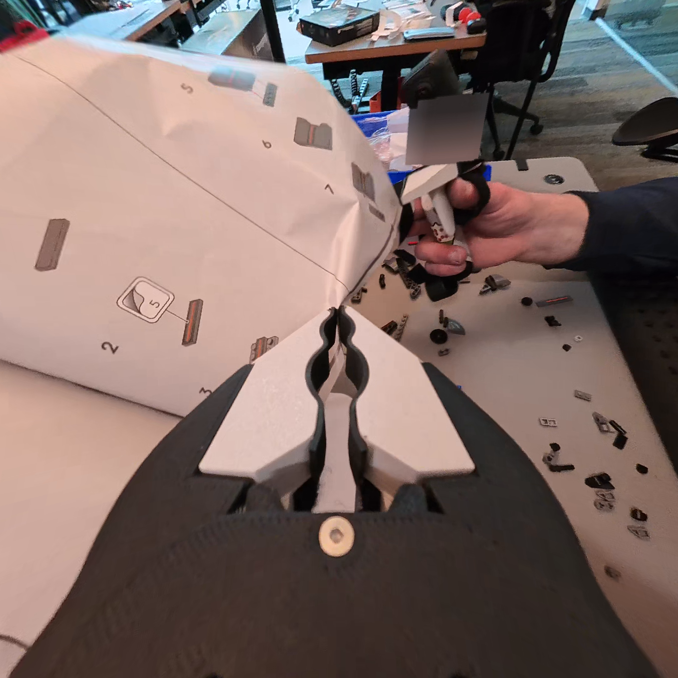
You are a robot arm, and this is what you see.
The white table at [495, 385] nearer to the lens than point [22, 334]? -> nope
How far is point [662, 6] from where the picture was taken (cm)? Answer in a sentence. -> Point [662, 6] is at a depth of 268 centimetres.
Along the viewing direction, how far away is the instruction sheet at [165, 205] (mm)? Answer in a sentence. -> In this image, the depth of the instruction sheet at [165, 205] is roughly 138 millimetres.
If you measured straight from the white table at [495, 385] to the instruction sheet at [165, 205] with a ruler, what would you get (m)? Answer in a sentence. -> The instruction sheet at [165, 205] lies at a distance from the white table at [495, 385] of about 0.38 metres.
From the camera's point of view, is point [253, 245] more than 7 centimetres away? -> yep
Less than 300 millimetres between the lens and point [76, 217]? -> yep
